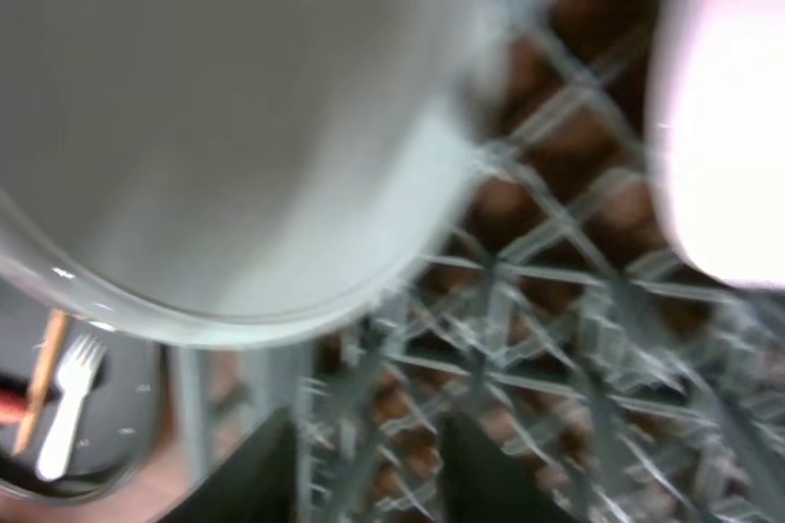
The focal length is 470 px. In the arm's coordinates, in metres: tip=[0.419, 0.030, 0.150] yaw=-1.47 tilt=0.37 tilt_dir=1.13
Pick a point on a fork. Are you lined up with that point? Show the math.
Fork: at (79, 363)
Spot straight below the gripper: (463, 269)
Gap right in the image ≈ -0.289 m
Gap up in the image ≈ -0.108 m
Image right, in the arm's axes = (cos(yaw), sin(yaw)) = (cos(-1.47), sin(-1.47)) = (0.101, -0.995)
Image up, in the arm's axes = (-sin(yaw), cos(yaw)) = (0.995, 0.101)
Move = gap right * image right + gap up * image up = -0.289 * (0.101, -0.995) + (-0.108) * (0.995, 0.101) = (-0.137, 0.277) m
New position = tip + move = (0.419, 0.030) + (-0.137, 0.277) = (0.282, 0.307) m
Length of the move = sqrt((-0.137)^2 + 0.277^2) = 0.309 m
Lined up (within 0.02 m)? 0.309 >= 0.02, so no
